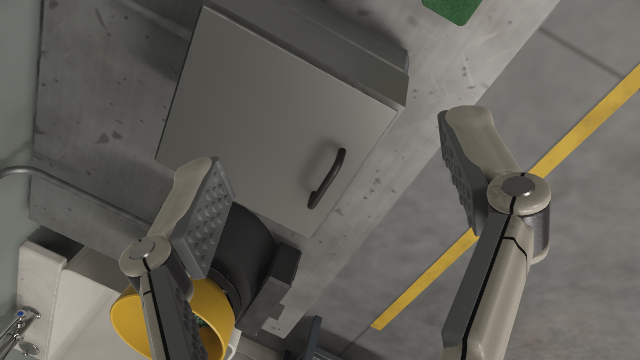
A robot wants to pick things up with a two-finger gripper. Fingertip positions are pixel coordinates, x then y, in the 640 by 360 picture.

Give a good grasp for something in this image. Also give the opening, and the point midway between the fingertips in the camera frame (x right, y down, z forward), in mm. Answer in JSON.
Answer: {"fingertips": [[316, 169], [339, 181]], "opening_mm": 32, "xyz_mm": [10, -6, 584]}

